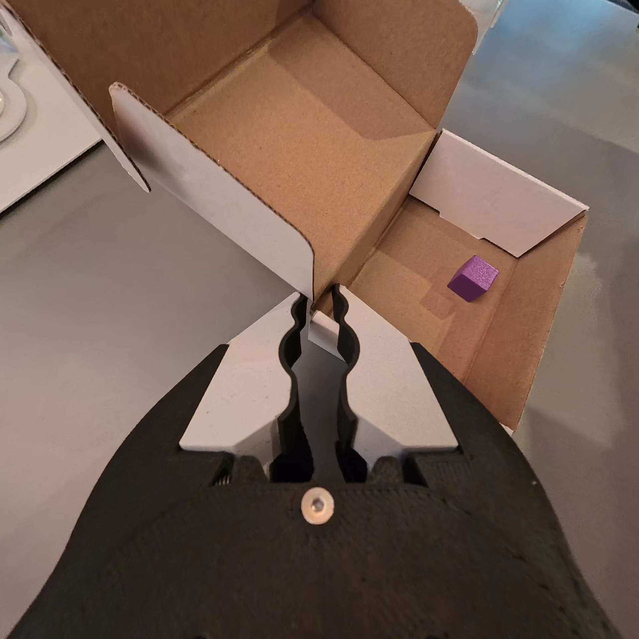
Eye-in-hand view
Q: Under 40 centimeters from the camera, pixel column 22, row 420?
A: Yes.
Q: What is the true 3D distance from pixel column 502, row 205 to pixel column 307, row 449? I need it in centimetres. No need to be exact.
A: 21 centimeters.
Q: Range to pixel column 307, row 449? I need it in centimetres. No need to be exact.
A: 16 centimeters.
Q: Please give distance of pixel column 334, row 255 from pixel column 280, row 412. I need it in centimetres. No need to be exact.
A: 9 centimeters.
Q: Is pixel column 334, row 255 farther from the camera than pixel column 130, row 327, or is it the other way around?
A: Pixel column 130, row 327.
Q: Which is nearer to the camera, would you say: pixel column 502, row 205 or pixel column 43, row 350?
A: Pixel column 43, row 350.
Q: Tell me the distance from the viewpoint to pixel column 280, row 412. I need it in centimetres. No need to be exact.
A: 7 centimeters.
